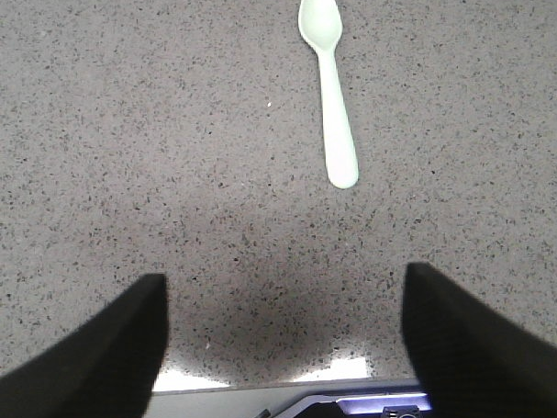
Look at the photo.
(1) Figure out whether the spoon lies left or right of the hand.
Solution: right
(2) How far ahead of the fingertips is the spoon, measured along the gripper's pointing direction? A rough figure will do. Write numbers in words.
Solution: twenty-six centimetres
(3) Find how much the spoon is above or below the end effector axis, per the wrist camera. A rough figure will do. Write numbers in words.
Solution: up six centimetres
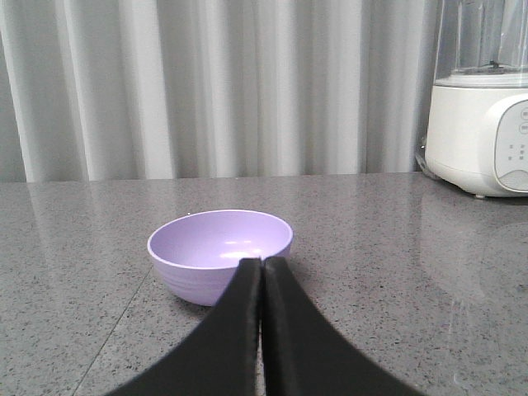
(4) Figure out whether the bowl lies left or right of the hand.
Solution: left
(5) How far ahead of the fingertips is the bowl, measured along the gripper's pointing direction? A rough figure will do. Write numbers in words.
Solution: twenty-seven centimetres
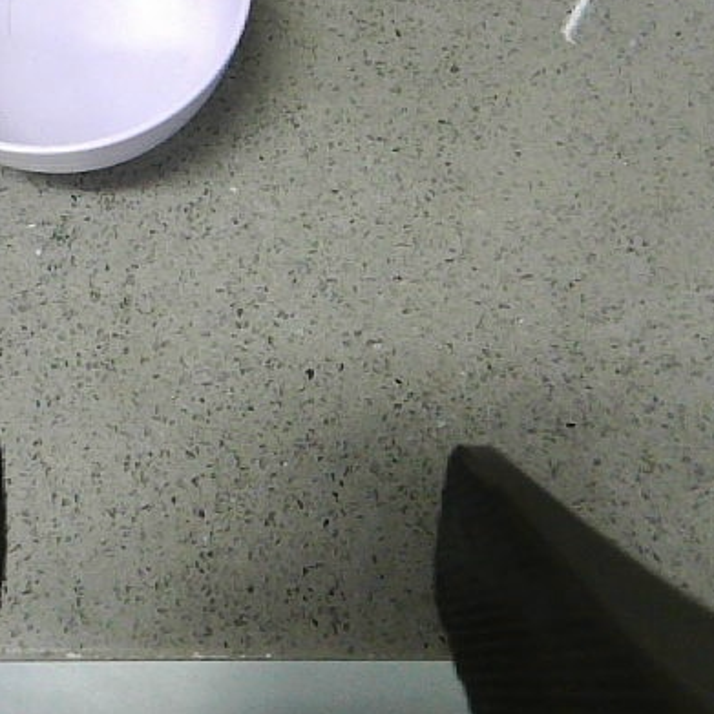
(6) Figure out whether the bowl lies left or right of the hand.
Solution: left
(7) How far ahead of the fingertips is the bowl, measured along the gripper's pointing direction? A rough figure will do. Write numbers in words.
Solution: twenty-six centimetres
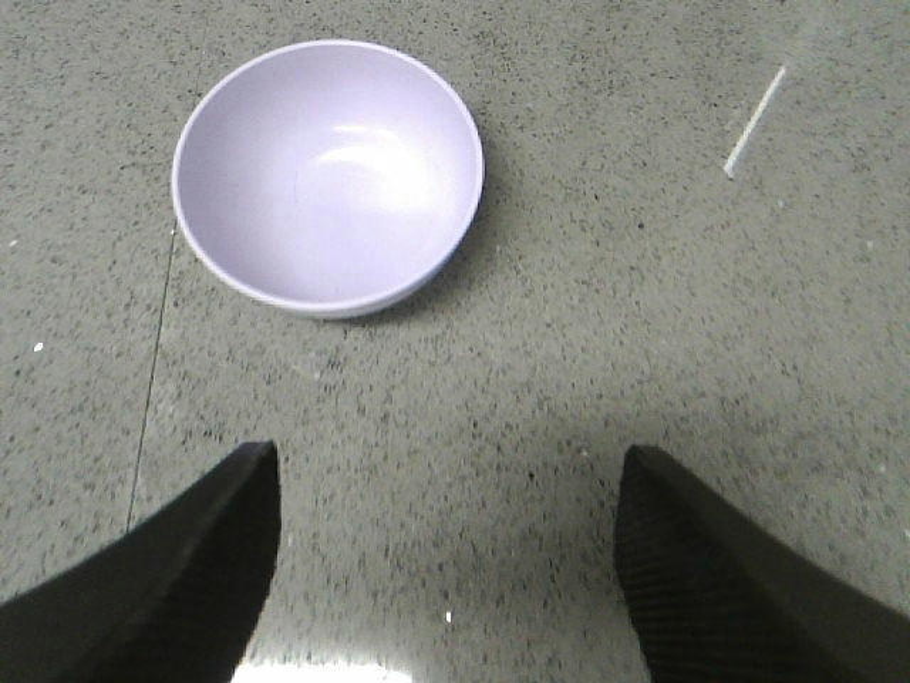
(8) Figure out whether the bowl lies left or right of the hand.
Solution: left
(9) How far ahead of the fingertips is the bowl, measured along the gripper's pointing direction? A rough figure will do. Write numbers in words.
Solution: twenty-five centimetres
